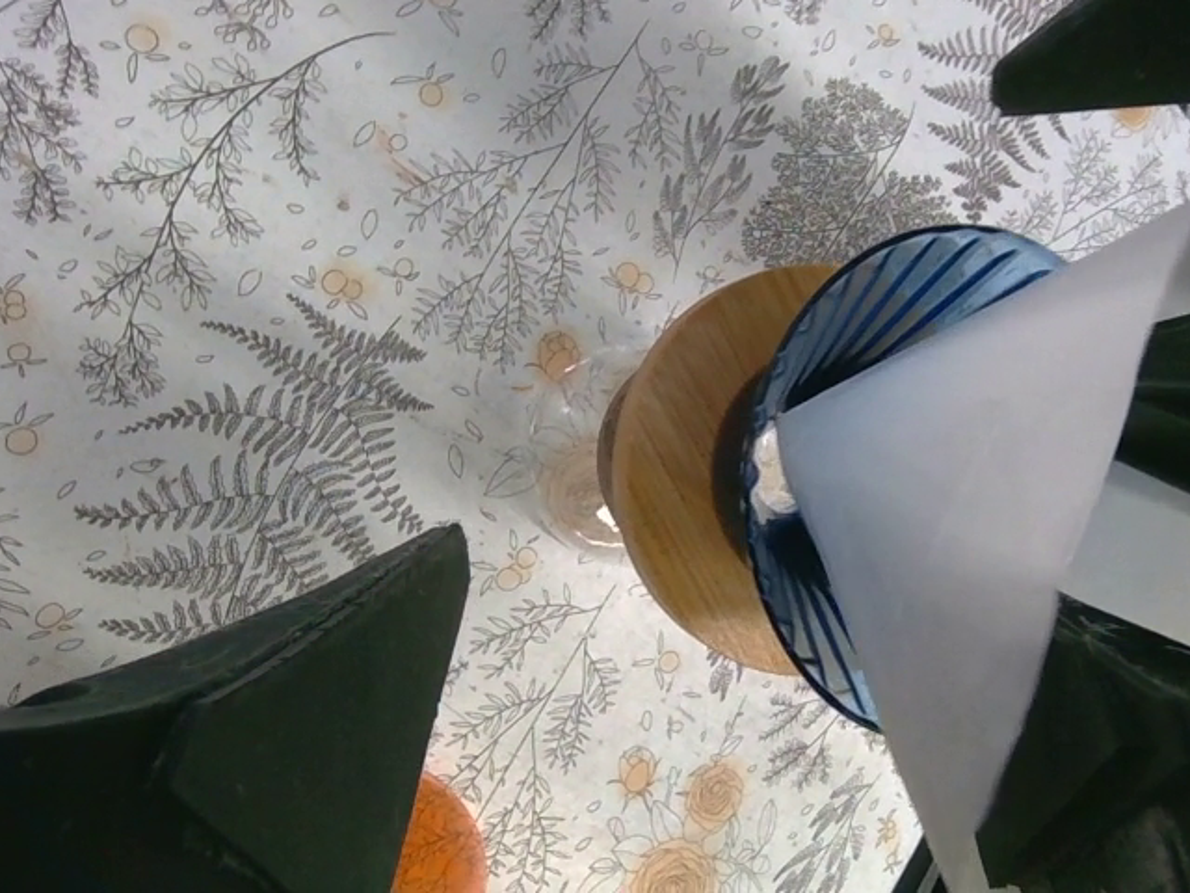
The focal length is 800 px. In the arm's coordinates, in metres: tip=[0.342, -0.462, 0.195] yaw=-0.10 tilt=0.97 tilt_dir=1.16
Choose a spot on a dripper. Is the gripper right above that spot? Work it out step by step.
Dripper: at (878, 307)
Where the gripper would land: (633, 542)
Offset right in the image ≈ 0.034 m
Offset up in the image ≈ 0.047 m
Image right, in the arm's axes = (cos(yaw), sin(yaw)) = (cos(-0.10), sin(-0.10)) = (0.995, -0.100)
Image up, in the arm's axes = (-sin(yaw), cos(yaw)) = (0.100, 0.995)
Move = offset right × image right + offset up × image up = 0.034 × (0.995, -0.100) + 0.047 × (0.100, 0.995) = (0.039, 0.043) m
Target = tip + move = (0.342, -0.462) + (0.039, 0.043) = (0.381, -0.419) m
Distance to move = √(0.039² + 0.043²) = 0.058 m
Lined up (within 0.02 m)? 0.058 ≥ 0.02, so no
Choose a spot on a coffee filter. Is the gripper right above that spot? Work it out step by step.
Coffee filter: at (971, 540)
Where the gripper would land: (633, 542)
Offset right in the image ≈ 0.020 m
Offset up in the image ≈ 0.006 m
Image right, in the arm's axes = (cos(yaw), sin(yaw)) = (cos(-0.10), sin(-0.10)) = (0.995, -0.100)
Image up, in the arm's axes = (-sin(yaw), cos(yaw)) = (0.100, 0.995)
Move = offset right × image right + offset up × image up = 0.020 × (0.995, -0.100) + 0.006 × (0.100, 0.995) = (0.021, 0.004) m
Target = tip + move = (0.342, -0.462) + (0.021, 0.004) = (0.363, -0.458) m
Distance to move = √(0.021² + 0.004²) = 0.021 m
Lined up (within 0.02 m)? 0.021 ≥ 0.02, so no
